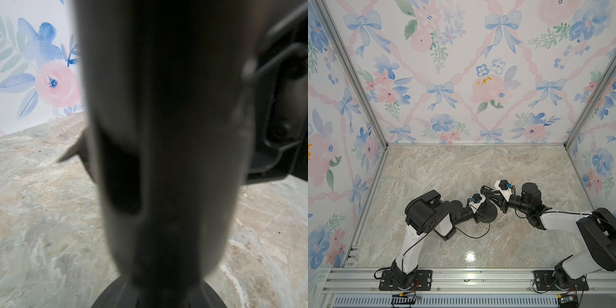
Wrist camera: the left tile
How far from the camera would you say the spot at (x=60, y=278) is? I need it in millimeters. 154 mm.
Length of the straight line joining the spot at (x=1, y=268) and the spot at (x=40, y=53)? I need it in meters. Just about 0.508 m.
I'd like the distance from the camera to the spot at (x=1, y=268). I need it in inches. Somewhere near 6.4 in.
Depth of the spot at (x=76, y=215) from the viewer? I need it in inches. Looks like 8.5 in.
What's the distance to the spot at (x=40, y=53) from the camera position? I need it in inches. Looks like 19.2 in.
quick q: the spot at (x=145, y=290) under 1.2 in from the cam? nope
